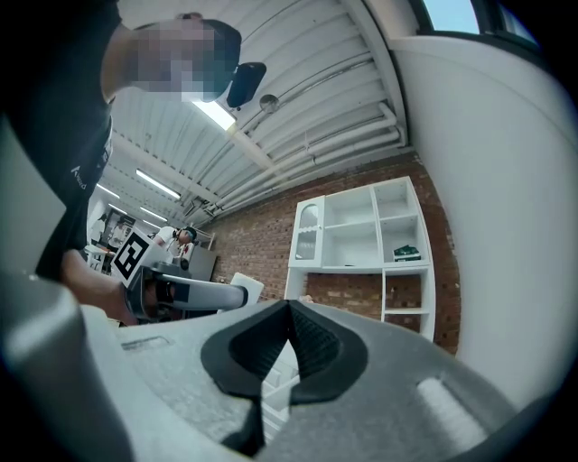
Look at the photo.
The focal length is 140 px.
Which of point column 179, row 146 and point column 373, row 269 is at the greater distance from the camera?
point column 179, row 146
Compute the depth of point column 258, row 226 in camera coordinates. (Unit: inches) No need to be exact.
93
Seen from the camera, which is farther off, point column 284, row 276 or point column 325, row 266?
point column 284, row 276
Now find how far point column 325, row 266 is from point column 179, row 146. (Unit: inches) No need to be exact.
134
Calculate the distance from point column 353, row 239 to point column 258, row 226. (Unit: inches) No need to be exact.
65
